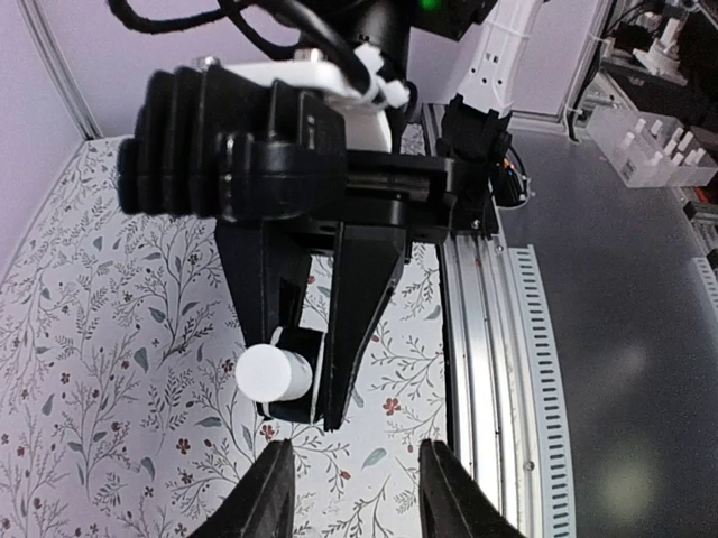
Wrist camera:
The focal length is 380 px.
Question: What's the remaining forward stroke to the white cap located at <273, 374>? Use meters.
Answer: 0.011 meters

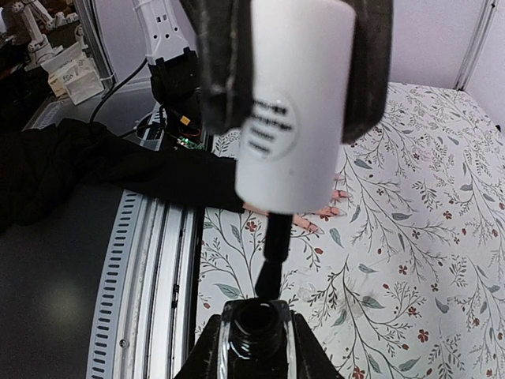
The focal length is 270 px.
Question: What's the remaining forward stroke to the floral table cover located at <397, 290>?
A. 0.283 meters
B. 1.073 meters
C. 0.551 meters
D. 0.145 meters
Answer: D

